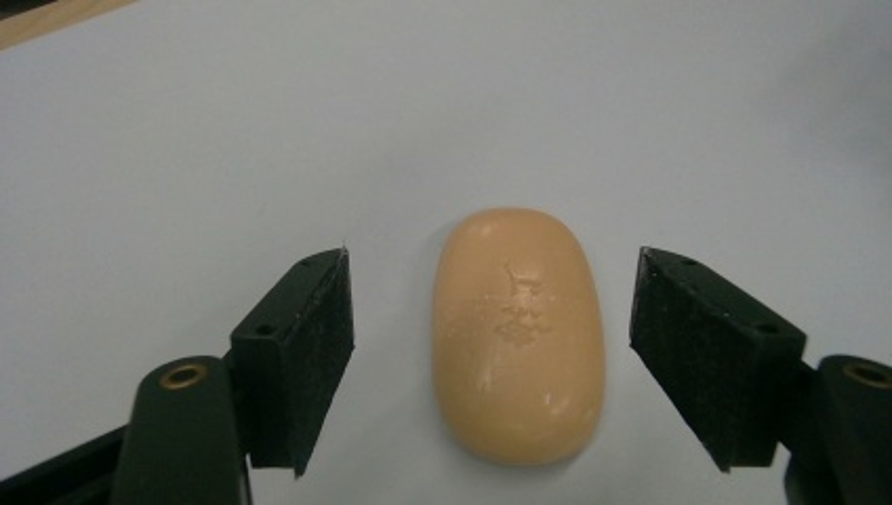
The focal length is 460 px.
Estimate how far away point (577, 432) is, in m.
0.139
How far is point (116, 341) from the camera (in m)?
0.171
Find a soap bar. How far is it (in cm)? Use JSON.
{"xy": [518, 333], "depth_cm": 14.7}
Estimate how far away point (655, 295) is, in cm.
9.2
